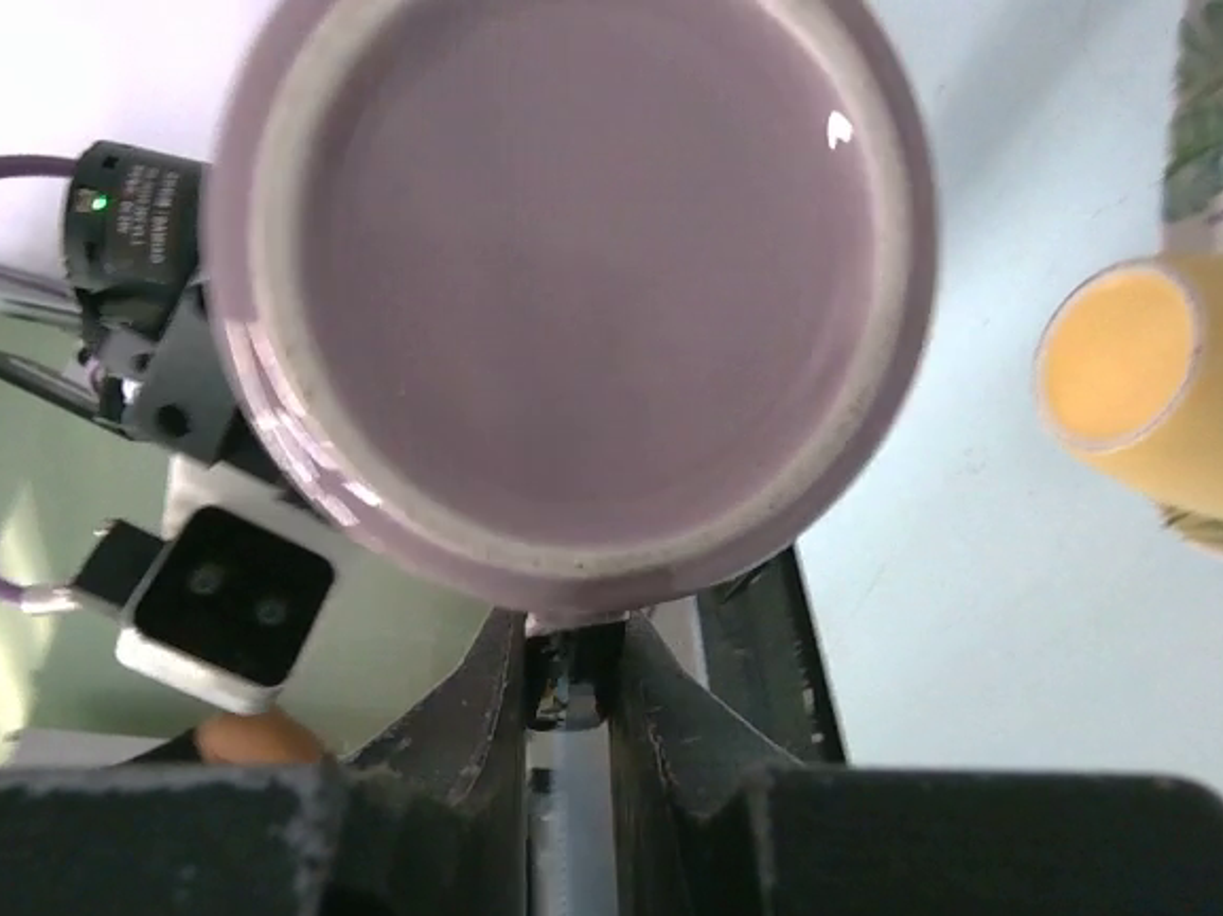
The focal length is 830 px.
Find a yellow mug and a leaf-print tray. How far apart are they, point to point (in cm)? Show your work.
Yellow mug: at (1147, 350), depth ≈ 22.8 cm
Leaf-print tray: at (1207, 174), depth ≈ 32.3 cm
Difference across the image ≈ 12.6 cm
Depth difference = 32.3 − 22.8 = 9.5 cm
Straight-line distance = √(difference across the image² + depth difference²) = √(12.6² + 9.5²) = 15.8 cm
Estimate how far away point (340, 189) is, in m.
0.09
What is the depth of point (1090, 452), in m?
0.24
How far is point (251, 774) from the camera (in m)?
0.03
